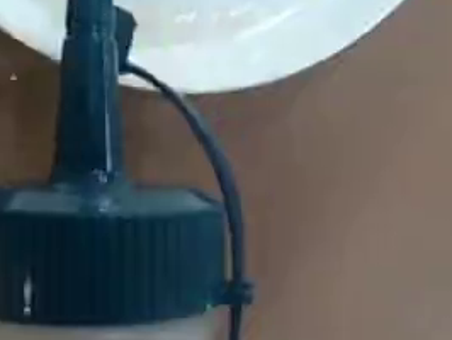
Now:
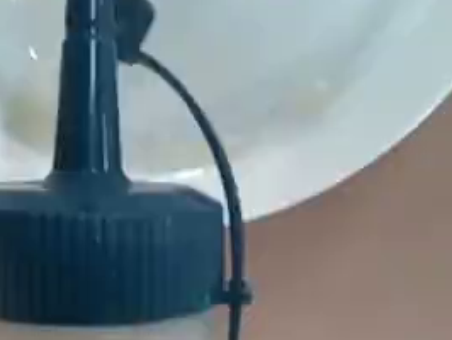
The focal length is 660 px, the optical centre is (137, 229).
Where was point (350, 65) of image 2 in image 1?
out of view
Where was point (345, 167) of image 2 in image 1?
[345, 35]
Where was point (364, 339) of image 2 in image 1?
[362, 308]
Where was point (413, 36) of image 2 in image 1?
out of view
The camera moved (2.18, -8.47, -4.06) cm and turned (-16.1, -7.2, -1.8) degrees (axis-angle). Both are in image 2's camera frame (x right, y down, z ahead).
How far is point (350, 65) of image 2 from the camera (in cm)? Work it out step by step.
In image 1: out of view, so can't triangulate
Estimated depth ≈ 19.4 cm
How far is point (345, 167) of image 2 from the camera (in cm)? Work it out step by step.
In image 1: (345, 35)
Lens distortion: small
With the camera's turn undone = (345, 35) rotated by (16.1, 7.2, 1.8) degrees = (489, -200)
Parallax in y = -200 − 167 = -367 px
Pixels from centre = -200 − 229 = -429 px
Depth = (focal length × move down − pixels from centre × move ahead) ÷ parallax = (660 × (-8.47) − (-429) × (-4.06)) ÷ (-367) = (-5590.2 − 1741.74) ÷ (-367) = -7331.94 ÷ (-367) = 20.0 cm
